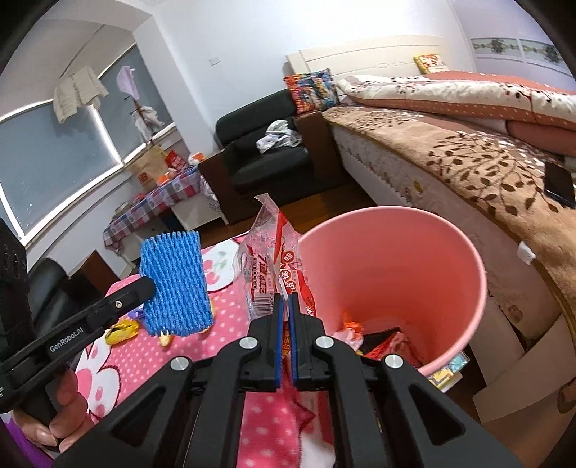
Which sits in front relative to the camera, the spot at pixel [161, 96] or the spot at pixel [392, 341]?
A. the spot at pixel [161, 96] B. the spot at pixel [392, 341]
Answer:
B
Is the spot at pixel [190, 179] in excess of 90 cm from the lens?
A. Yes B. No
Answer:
A
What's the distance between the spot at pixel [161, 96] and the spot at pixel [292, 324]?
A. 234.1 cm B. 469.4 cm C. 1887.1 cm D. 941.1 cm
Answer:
A
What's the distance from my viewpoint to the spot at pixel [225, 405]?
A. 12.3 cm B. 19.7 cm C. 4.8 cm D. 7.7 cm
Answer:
C
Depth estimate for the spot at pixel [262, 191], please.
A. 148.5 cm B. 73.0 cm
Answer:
A
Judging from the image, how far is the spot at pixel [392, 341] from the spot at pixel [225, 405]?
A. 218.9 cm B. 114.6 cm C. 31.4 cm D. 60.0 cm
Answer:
C
